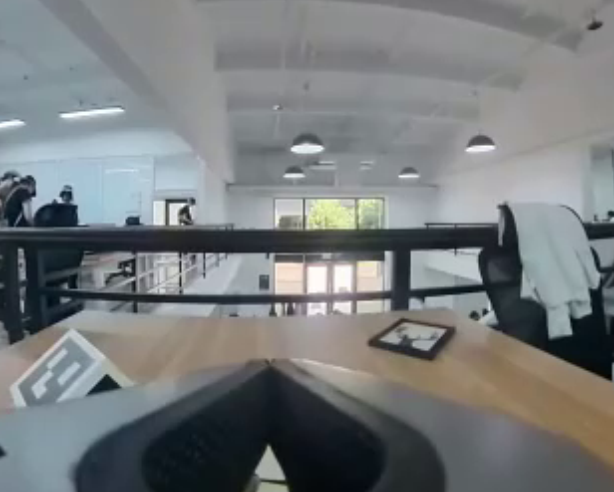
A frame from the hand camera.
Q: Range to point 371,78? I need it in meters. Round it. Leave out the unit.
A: 4.51
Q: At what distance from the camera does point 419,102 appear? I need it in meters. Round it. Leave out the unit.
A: 5.16
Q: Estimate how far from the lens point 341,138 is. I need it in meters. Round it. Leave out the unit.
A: 6.00
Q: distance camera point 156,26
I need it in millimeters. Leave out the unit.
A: 1867
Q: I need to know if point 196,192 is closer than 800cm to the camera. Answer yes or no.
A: Yes.
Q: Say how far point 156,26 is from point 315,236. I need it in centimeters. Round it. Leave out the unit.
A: 229
